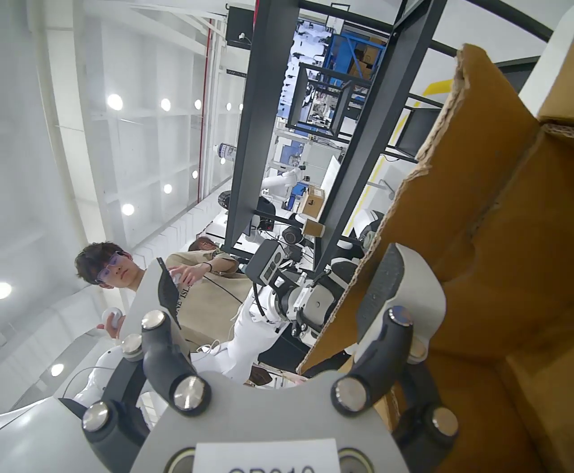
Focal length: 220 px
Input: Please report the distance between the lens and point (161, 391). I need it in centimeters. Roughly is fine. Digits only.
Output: 6
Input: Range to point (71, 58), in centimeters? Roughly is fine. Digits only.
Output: 251
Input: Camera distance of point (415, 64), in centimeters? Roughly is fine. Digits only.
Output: 41
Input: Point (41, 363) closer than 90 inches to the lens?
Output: no
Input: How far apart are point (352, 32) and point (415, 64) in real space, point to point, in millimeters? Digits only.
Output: 2420
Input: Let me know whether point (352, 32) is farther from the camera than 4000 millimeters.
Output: no
